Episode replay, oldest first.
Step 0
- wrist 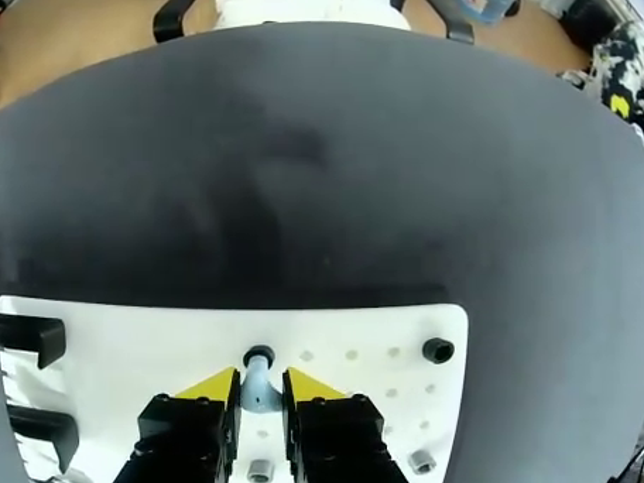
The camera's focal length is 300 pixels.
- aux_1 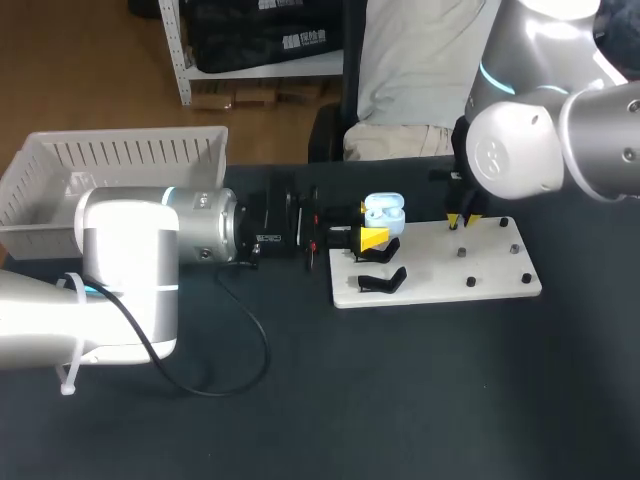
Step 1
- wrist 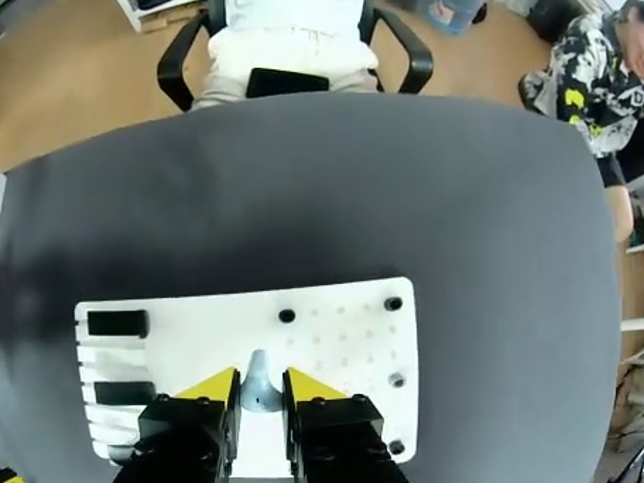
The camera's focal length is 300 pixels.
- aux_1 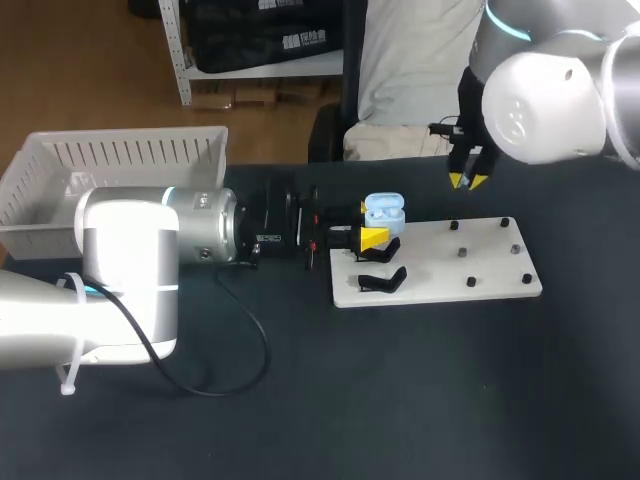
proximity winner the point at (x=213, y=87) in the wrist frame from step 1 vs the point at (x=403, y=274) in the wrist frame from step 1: The point at (x=403, y=274) in the wrist frame from step 1
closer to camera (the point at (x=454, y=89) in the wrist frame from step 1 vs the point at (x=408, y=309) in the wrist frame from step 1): The point at (x=408, y=309) in the wrist frame from step 1
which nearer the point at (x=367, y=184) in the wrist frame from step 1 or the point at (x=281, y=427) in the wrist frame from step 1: The point at (x=281, y=427) in the wrist frame from step 1
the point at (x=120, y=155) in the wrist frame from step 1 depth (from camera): 24.5cm
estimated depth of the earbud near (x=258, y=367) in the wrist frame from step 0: 9.5cm
